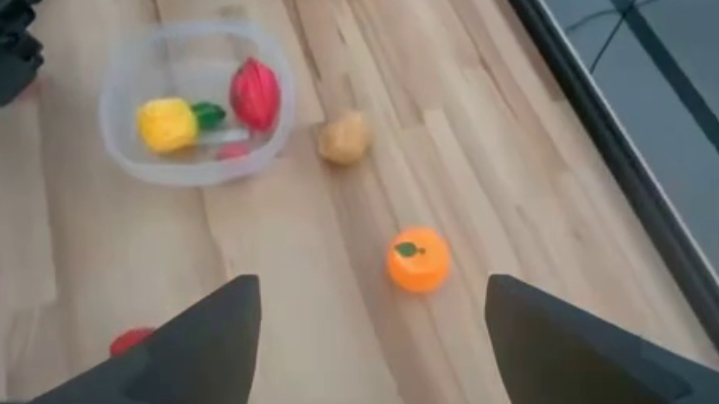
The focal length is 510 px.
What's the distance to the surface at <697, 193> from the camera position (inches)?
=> 59.3
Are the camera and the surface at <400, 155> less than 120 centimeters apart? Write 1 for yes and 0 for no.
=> 1
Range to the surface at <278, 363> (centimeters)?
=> 41.9
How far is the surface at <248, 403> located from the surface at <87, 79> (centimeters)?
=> 36.3
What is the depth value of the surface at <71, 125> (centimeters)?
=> 49.0
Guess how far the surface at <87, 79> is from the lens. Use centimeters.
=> 51.4
